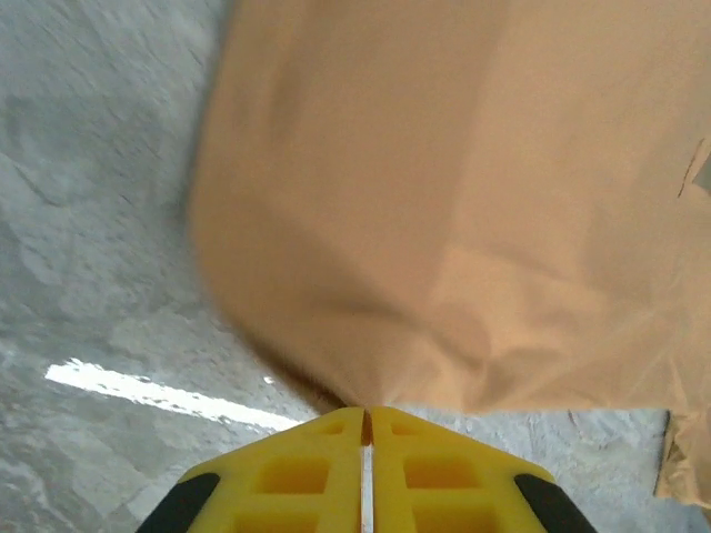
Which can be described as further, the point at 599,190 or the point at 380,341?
the point at 599,190

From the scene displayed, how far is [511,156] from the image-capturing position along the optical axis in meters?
0.189

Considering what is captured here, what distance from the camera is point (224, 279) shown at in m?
0.143

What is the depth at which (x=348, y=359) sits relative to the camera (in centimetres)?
17.1

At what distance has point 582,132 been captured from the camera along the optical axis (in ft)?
0.683

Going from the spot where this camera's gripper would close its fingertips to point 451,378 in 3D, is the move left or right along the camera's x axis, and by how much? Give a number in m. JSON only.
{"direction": "right", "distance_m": 0.040}

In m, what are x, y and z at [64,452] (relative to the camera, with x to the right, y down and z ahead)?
(-0.091, 0.057, 0.132)

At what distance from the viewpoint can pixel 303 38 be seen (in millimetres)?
135

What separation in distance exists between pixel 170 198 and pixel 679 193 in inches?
11.19

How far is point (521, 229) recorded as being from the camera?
0.202 m

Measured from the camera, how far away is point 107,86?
115 mm

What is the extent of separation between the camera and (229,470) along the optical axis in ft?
0.213

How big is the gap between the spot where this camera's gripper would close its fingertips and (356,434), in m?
0.018

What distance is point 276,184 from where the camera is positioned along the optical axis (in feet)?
0.468

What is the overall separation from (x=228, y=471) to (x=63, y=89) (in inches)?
4.16

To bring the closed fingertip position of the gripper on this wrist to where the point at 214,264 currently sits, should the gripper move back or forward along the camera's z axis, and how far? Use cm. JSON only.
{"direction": "forward", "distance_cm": 4.8}

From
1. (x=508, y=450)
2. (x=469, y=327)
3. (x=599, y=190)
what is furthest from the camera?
(x=508, y=450)

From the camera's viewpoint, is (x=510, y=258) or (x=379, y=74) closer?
(x=379, y=74)

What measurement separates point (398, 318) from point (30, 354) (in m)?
0.122

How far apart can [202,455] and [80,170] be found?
102 mm

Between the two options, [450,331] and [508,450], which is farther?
[508,450]

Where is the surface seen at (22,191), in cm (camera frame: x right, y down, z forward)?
(-8.8, -2.0, 11.2)

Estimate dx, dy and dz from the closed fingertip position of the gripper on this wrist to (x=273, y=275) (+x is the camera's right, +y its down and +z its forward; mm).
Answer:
(-31, -32, 58)

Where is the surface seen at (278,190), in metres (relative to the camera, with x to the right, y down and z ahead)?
(-0.027, -0.025, 0.143)

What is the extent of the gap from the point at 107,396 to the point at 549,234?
0.641 feet

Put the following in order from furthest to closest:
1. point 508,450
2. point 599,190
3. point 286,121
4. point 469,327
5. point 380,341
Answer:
point 508,450
point 599,190
point 469,327
point 380,341
point 286,121

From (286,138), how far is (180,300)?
0.203 feet
